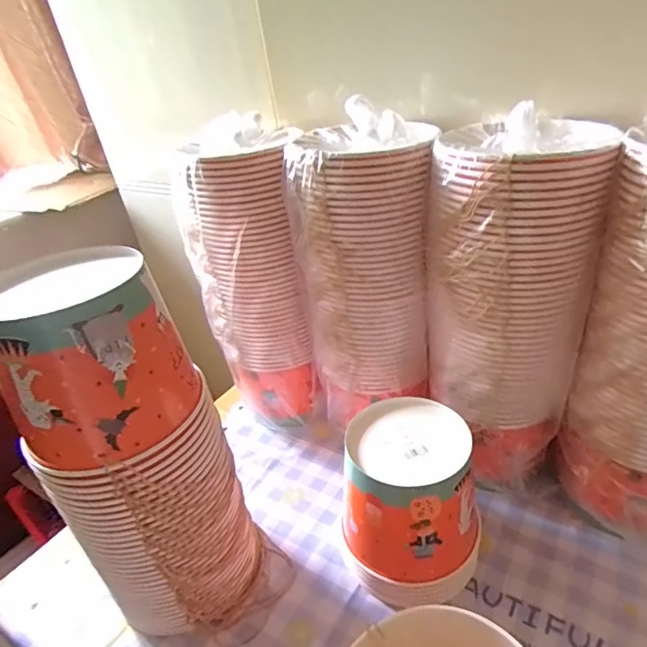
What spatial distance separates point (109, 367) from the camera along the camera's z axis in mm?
358

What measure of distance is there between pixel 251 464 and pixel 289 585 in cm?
20.7

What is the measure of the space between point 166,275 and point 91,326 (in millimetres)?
1027

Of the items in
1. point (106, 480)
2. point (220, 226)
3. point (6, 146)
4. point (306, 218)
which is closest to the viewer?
point (106, 480)

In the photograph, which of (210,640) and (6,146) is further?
(6,146)

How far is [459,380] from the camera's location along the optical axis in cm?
52.8

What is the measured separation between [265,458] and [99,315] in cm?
43.7

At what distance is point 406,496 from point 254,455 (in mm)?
349

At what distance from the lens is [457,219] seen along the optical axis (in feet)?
1.464

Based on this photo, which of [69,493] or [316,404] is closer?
[69,493]

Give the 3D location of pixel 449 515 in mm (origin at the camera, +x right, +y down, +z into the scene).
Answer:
(125, 190, 452)

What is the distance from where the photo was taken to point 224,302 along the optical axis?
25.77 inches

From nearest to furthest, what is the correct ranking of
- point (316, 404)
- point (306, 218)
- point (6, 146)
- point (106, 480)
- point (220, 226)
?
point (106, 480), point (306, 218), point (220, 226), point (316, 404), point (6, 146)

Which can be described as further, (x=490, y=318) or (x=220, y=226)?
(x=220, y=226)

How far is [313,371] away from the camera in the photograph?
0.715 m

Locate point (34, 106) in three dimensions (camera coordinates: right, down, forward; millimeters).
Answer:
(-805, -604, 1377)

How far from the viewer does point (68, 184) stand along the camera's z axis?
117.6 centimetres

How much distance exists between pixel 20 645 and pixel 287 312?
480 mm

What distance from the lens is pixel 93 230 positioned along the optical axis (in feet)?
3.140

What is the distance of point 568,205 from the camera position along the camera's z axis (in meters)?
0.413

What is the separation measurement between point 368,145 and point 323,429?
1.393 ft

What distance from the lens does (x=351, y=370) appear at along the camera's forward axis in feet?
1.987

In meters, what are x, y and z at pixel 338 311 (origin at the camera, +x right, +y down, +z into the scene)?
(0.019, -0.015, 0.570)
